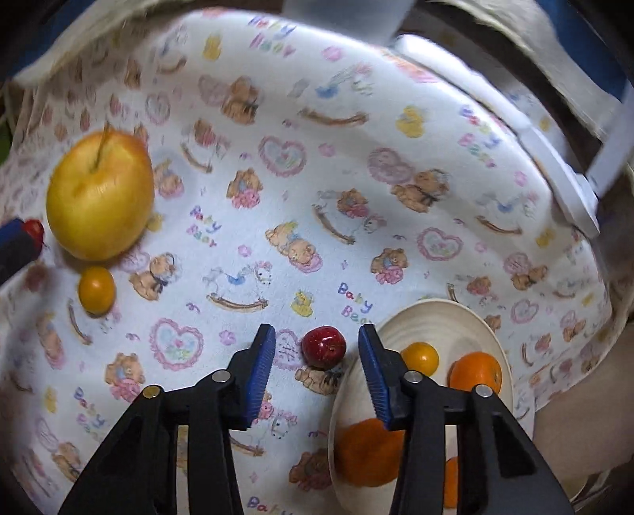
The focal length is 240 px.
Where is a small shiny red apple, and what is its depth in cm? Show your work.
Location: (322, 344)
Opposite edges: (304, 355), (344, 340)
Span in the image = √((344 − 304)² + (355 − 340)²) = 43 px
Actual span ≈ 2.7 cm
Depth = focal length × actual span / span in the image = 240 × 2.7 / 43 = 15.1 cm
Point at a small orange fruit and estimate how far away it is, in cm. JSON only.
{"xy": [419, 356], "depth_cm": 14.8}
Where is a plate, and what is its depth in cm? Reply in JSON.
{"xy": [445, 324], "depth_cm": 18.2}
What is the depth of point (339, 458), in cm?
10.1
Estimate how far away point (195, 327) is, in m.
0.137
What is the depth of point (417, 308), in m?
0.167
